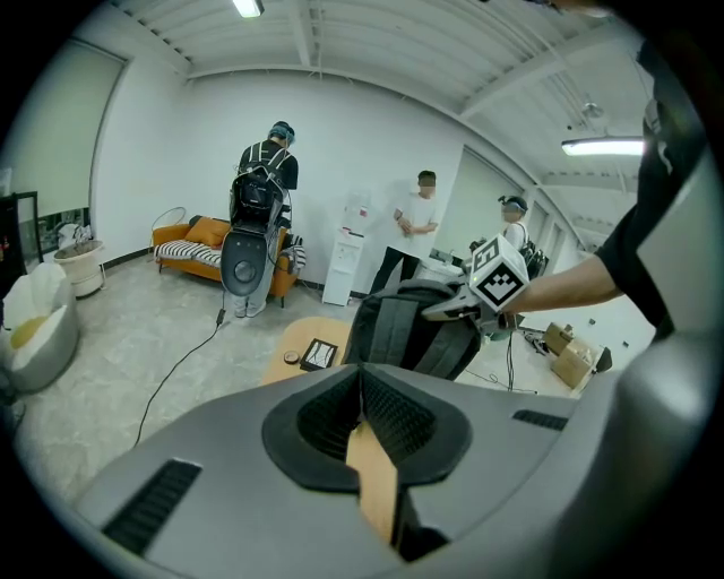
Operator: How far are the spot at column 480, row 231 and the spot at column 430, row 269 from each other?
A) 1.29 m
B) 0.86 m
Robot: A
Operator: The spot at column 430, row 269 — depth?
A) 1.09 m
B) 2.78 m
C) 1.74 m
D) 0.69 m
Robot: C
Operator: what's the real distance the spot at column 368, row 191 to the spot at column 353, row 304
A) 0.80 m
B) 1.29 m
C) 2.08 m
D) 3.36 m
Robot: B
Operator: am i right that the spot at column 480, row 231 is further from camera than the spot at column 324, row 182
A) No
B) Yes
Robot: B
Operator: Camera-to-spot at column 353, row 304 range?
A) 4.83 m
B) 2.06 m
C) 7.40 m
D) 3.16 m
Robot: B
